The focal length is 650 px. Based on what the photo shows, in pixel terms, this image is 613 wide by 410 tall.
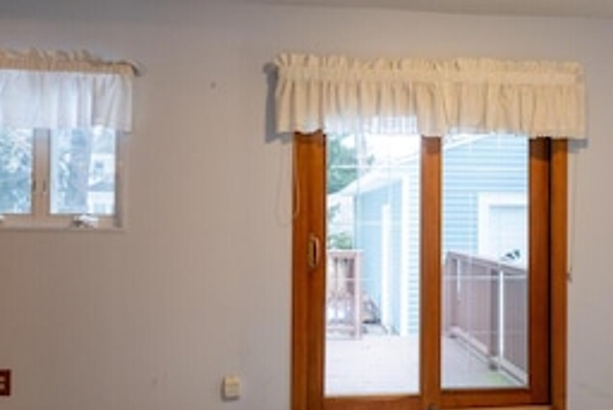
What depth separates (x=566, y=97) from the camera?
3.36 metres

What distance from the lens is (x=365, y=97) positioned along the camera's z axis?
132 inches

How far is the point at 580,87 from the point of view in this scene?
3365mm

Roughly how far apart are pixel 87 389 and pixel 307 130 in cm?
170

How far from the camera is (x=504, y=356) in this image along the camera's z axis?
352 centimetres

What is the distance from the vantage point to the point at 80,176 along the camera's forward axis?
3.54 m

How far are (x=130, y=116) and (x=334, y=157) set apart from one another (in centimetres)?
105

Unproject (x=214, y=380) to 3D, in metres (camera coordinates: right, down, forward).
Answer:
(-0.44, 0.90, 3.44)

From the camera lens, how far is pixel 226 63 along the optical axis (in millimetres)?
3487

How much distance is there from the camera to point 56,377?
3.47 metres

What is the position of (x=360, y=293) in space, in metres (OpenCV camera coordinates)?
(0.32, 0.48, 3.51)

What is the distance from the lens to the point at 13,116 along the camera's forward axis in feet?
11.2

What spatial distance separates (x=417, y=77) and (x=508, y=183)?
777mm

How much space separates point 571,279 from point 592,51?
128 cm

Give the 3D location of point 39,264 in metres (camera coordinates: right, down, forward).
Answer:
(-1.29, 0.30, 3.48)

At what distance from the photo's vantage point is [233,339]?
3448 millimetres

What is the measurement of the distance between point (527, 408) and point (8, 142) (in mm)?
3068

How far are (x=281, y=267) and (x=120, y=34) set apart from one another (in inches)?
57.1
